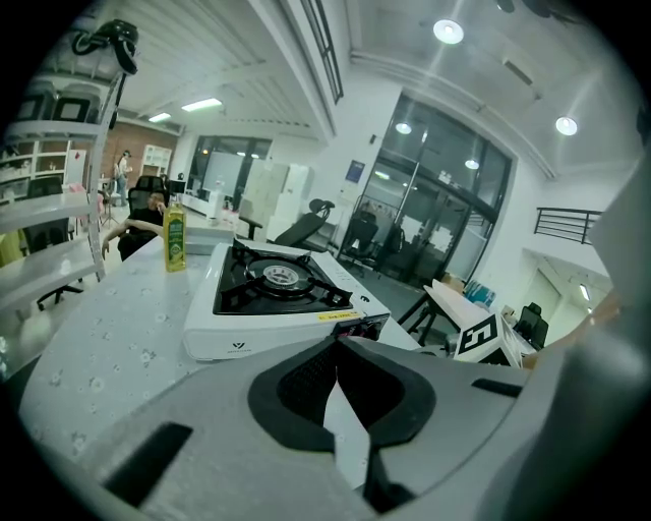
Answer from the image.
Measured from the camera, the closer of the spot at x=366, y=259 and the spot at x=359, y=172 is the spot at x=359, y=172.
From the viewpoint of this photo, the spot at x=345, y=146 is 9.3 ft away.
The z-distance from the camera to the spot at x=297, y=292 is 0.8 ft.
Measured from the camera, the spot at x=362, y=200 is 10.4 ft away.
